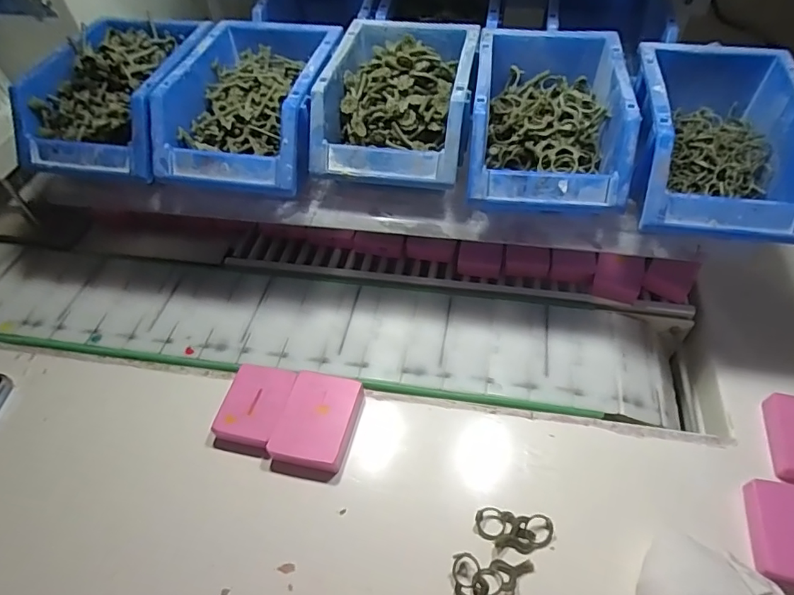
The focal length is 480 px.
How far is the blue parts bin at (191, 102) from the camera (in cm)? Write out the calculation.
Edges: (155, 179), (341, 29)
True size ≈ 21.1 cm
Apparent size = sqrt((341 - 155)^2 + (179 - 29)^2) = 239 px
Distance = focal length * true size / apparent size = 480 * 21.1 / 239 = 42.4 cm
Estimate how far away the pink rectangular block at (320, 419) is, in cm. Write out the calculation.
Edges: (328, 374), (296, 476)
True size ≈ 8.9 cm
Apparent size = sqrt((328 - 296)^2 + (476 - 374)^2) = 107 px
Distance = focal length * true size / apparent size = 480 * 8.9 / 107 = 39.9 cm
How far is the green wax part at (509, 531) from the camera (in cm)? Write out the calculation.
Edges: (474, 526), (553, 537)
True size ≈ 5.9 cm
Apparent size = sqrt((553 - 474)^2 + (537 - 526)^2) = 80 px
Distance = focal length * true size / apparent size = 480 * 5.9 / 80 = 35.4 cm
